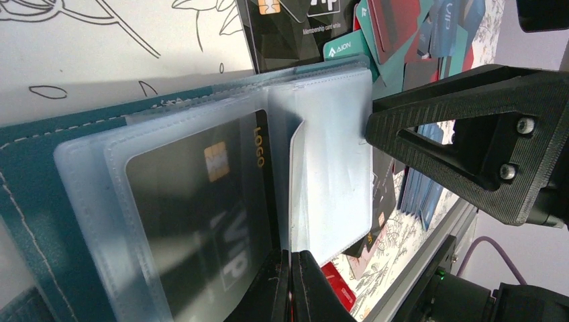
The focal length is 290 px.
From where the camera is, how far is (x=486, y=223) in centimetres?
59.8

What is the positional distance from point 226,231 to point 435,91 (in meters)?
0.135

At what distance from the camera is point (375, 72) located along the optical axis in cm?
17.1

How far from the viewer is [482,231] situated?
60.7cm

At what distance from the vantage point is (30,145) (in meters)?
0.064

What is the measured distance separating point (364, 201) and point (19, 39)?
0.488ft

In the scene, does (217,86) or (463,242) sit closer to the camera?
(217,86)

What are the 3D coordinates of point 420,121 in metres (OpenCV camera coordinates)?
(0.064, -0.018, 0.137)

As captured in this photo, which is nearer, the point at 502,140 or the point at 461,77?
the point at 502,140

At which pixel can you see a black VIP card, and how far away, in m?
[201,194], 0.086 m

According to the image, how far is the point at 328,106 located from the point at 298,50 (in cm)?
2.7

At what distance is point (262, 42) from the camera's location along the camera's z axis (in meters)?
0.111

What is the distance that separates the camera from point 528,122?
0.119m

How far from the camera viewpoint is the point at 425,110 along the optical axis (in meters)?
0.135

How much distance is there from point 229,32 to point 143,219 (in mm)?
68

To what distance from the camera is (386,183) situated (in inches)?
8.67

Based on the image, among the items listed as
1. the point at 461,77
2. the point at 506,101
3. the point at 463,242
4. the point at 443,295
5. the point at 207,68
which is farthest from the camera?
the point at 463,242

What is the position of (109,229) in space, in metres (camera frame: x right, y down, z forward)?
(-0.042, 0.017, 0.069)
